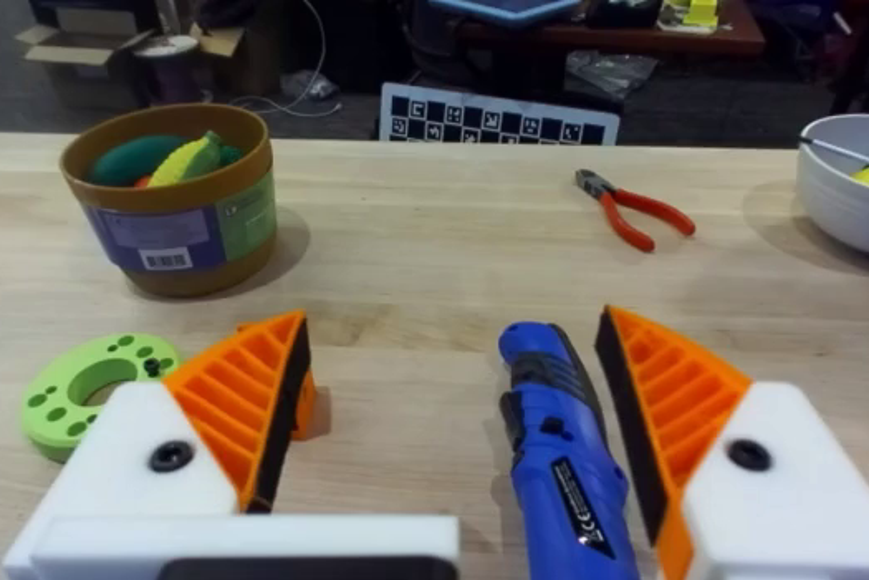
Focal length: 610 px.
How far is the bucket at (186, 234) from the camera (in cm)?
39.7
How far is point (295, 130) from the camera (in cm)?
287.6
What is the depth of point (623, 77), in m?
3.158
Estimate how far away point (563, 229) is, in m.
0.518
